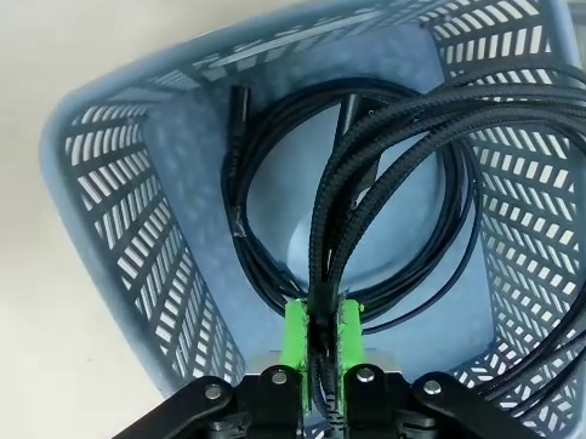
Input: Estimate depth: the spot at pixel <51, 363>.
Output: 305 mm
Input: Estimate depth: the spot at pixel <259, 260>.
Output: 285 mm
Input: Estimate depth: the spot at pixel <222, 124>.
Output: 264 mm
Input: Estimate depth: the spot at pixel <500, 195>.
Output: 260 mm
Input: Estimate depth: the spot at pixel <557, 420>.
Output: 253 mm
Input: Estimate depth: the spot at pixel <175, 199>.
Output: 272 mm
